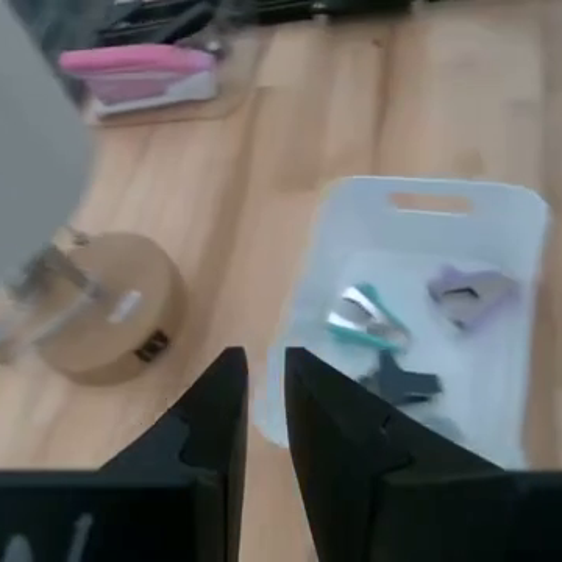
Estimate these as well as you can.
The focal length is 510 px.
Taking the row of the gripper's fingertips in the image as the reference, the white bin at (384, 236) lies above it.
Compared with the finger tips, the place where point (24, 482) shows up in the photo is lower.
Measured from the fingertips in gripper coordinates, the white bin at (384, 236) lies 12 cm right, 4 cm down and 29 cm forward.
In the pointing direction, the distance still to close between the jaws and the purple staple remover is 24 cm.
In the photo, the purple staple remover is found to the right of the gripper.
